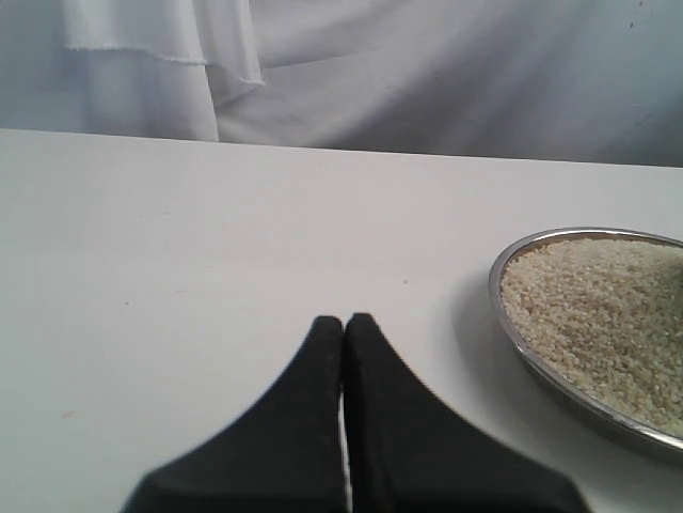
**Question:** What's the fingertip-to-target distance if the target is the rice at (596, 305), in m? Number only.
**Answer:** 0.308

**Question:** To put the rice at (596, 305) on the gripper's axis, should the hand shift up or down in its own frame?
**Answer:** down

